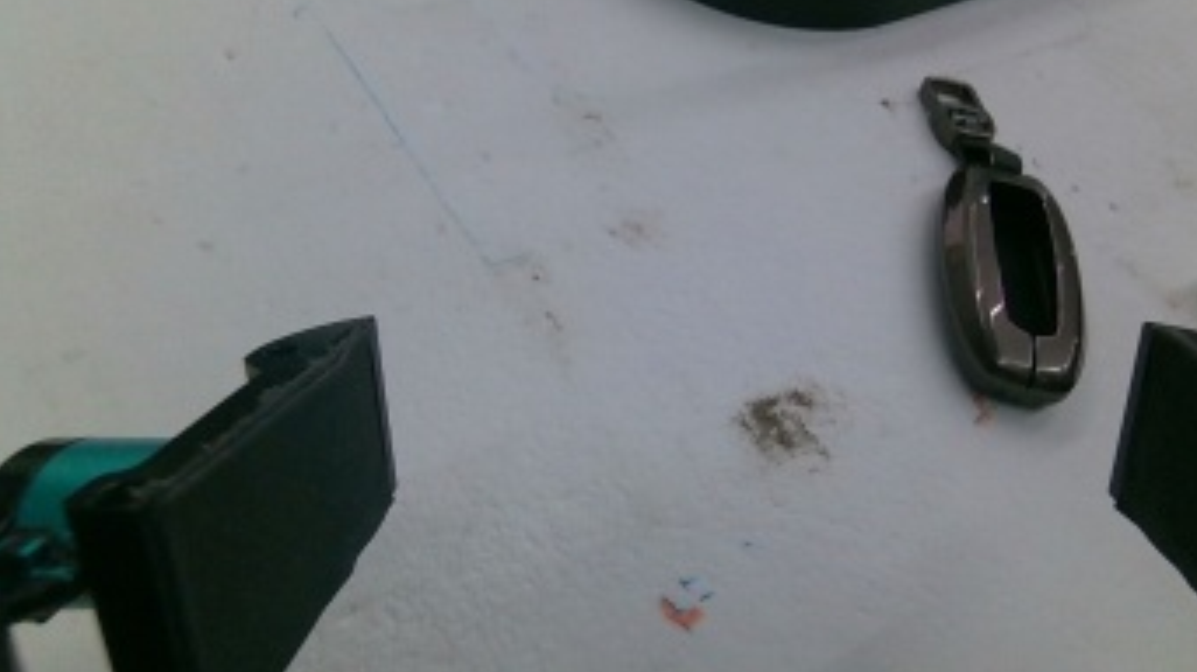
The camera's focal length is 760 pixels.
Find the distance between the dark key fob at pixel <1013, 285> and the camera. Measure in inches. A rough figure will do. ~8 inches
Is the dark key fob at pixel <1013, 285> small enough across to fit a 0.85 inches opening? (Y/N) N
